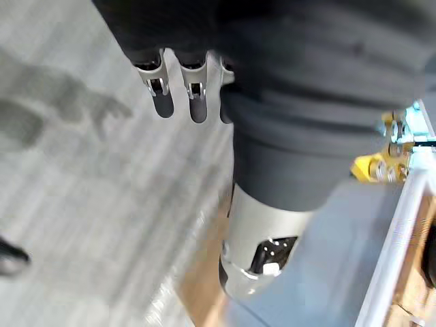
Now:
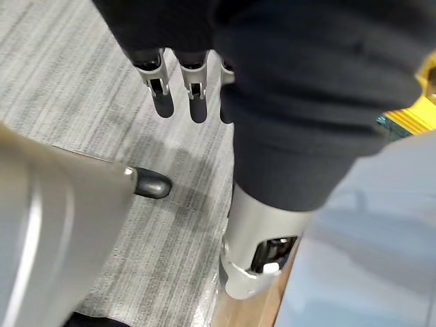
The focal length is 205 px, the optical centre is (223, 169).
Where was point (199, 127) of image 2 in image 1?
[191, 135]
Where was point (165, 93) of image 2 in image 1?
on the gripper
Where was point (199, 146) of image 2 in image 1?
[189, 152]
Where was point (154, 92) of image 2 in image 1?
on the gripper
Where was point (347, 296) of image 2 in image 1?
[297, 284]
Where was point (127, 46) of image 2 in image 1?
on the gripper
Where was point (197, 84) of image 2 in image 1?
on the gripper
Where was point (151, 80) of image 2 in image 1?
on the gripper
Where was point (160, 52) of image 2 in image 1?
on the gripper
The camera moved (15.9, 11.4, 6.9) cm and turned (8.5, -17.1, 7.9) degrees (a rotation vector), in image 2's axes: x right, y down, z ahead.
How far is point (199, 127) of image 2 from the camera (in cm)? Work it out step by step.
Same point in image 1: (191, 135)
Lens distortion: small
Without the rotation = (191, 135) rotated by (-8.5, 17.1, -7.9) degrees = (250, 166)
Shift in x = 250 - 199 = 51 px
Pixels from centre = 250 - 223 = 27 px
Depth = (focal length · move right - pixels from centre · move ahead) / shift = (205 · 15.9 - 27 · 6.9) / 51 = (3259.5 - 186.3) / 51 = 3073.2 / 51 = 60.3 cm
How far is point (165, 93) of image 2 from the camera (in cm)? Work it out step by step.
Same point in image 1: it moves with the camera, so can't triangulate
Depth ≈ 16.1 cm
